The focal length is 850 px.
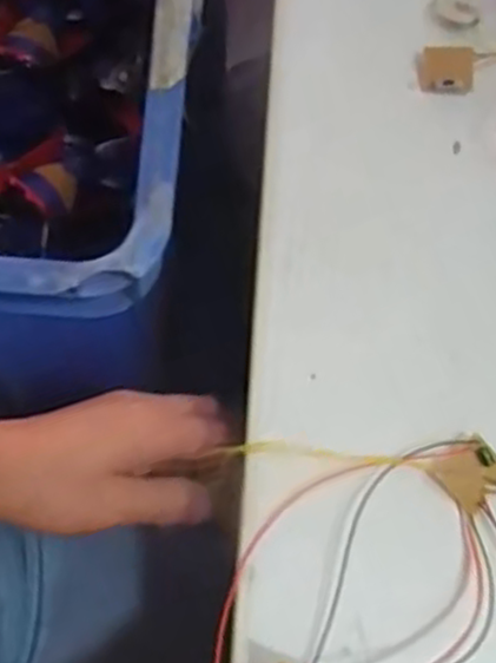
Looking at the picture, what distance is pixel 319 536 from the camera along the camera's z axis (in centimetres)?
35.0

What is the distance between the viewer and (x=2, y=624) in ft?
1.542

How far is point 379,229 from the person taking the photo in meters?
0.397

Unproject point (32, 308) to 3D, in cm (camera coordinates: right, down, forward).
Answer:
(-11.1, -1.2, 44.5)

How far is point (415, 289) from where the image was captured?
1.280 ft

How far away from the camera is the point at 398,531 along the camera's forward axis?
0.350m

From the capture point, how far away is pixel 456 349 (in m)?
0.382

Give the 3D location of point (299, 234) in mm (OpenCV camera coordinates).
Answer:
(24, -44, 391)

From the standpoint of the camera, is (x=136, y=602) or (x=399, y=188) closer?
(x=399, y=188)

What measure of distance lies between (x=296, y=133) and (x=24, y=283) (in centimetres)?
14.5

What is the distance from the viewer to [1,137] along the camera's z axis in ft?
2.388

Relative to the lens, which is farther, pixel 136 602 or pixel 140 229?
pixel 136 602

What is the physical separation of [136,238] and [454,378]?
161 mm

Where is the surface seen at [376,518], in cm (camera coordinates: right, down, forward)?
(5.3, 7.7, 35.0)

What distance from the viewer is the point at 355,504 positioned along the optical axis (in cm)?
35.0

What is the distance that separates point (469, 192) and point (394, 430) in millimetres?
124

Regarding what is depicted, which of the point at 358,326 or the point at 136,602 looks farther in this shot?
the point at 136,602

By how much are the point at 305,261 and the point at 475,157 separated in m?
0.102

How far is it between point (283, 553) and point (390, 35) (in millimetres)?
258

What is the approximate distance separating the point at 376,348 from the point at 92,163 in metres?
0.378

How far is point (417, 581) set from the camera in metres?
0.346
